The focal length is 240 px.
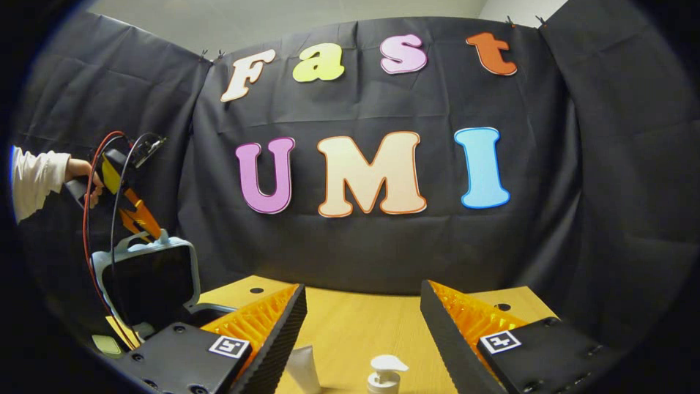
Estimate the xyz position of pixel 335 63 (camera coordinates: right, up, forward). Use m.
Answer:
(-0.072, 0.662, 0.872)

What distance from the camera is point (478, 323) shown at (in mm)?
85

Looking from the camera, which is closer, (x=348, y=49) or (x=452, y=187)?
(x=452, y=187)

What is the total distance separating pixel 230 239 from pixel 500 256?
3.539ft

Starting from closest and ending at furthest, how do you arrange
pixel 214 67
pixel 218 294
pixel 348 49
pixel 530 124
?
pixel 530 124 → pixel 218 294 → pixel 348 49 → pixel 214 67

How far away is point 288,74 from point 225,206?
740 mm

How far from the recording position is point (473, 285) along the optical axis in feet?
2.28

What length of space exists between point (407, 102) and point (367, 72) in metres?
0.24

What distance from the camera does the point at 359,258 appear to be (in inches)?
31.21

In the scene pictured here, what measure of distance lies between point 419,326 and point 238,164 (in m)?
0.96

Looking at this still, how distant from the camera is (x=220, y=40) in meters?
1.12

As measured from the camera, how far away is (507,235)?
64.8cm

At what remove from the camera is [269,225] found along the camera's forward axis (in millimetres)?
868

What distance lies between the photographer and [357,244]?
0.79 metres

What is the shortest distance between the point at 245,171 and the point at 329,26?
95.4 centimetres

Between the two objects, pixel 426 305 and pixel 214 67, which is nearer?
pixel 426 305

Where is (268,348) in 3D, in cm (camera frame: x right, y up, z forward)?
(-3.6, -7.4, 7.6)

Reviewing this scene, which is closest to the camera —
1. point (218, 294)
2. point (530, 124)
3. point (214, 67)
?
point (530, 124)

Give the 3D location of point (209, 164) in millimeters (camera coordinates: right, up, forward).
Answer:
(-667, 163, 956)

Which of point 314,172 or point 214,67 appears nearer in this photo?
point 314,172

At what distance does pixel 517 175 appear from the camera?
638 mm

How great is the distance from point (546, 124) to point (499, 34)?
0.57 m

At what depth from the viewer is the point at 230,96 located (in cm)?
98.7
